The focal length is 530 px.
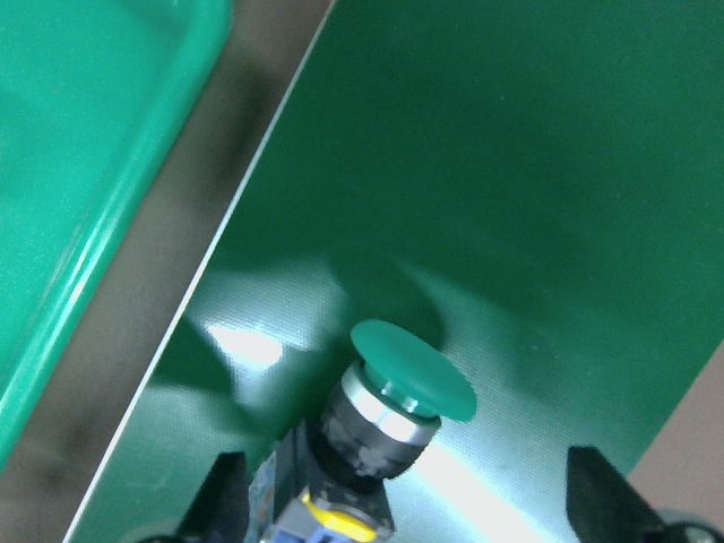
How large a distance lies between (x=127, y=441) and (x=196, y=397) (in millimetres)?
25

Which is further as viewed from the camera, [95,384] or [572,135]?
[95,384]

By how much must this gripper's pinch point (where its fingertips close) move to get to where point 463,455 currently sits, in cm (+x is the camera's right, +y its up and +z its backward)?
(2.0, -0.1, -0.7)

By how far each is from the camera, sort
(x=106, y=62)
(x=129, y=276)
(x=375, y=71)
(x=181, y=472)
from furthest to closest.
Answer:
(x=129, y=276), (x=106, y=62), (x=181, y=472), (x=375, y=71)

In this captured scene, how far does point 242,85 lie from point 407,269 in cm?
10.2

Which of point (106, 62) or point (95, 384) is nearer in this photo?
point (106, 62)

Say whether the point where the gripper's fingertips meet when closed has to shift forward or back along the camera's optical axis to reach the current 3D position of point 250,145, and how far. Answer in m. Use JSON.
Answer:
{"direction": "forward", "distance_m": 0.044}

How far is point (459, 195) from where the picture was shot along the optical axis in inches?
5.81

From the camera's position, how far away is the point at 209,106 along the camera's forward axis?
0.199m

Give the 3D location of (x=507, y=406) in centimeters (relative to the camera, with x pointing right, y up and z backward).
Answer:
(4.5, -4.2, -16.4)

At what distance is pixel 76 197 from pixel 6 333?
0.064m

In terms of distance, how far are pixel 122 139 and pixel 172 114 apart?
0.114 ft

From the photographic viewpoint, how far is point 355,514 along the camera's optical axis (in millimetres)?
133

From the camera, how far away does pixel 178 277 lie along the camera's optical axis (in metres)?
0.214

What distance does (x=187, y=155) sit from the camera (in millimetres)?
203

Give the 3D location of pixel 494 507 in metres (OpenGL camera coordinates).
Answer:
(0.043, -0.077, -0.172)

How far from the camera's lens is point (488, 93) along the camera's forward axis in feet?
0.464

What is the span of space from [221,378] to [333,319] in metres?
0.037

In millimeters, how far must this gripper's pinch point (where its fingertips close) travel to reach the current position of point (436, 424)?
27

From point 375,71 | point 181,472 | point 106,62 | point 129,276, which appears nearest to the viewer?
point 375,71

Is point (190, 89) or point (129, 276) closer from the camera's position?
point (190, 89)

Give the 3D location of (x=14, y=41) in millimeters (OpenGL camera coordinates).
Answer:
(-125, 82, -186)

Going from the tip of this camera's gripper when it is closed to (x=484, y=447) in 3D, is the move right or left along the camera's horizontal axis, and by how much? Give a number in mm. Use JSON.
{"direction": "right", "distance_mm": 26}

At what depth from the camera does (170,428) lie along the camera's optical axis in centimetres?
15.7

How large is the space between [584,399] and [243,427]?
0.348 feet

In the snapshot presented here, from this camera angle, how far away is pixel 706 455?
26.2 centimetres

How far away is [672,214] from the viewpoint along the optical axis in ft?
0.503
